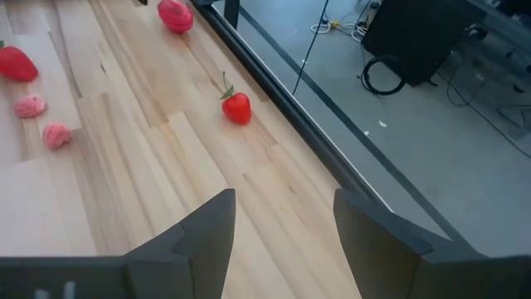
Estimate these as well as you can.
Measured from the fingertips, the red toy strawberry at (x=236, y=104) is 267 millimetres away.
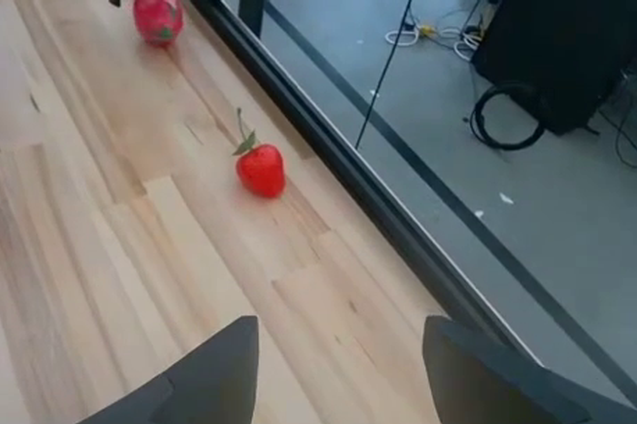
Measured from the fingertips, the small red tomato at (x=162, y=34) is 442 millimetres away.
